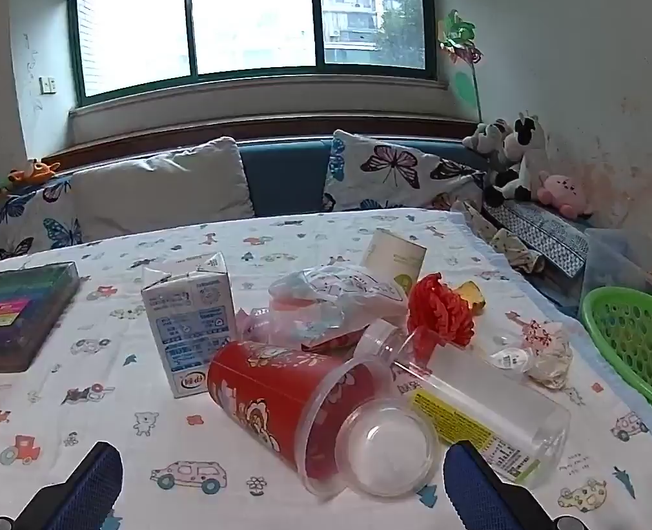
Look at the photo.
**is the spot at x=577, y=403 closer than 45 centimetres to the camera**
yes

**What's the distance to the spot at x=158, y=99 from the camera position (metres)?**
Its depth is about 1.813 metres.

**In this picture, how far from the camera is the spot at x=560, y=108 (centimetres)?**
124.6 centimetres, roughly.

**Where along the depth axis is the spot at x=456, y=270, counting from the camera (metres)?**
About 0.523 metres from the camera.

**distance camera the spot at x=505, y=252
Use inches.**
Maybe 47.2 inches.

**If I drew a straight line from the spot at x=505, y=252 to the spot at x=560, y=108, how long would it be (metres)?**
That's roughly 0.657 metres.

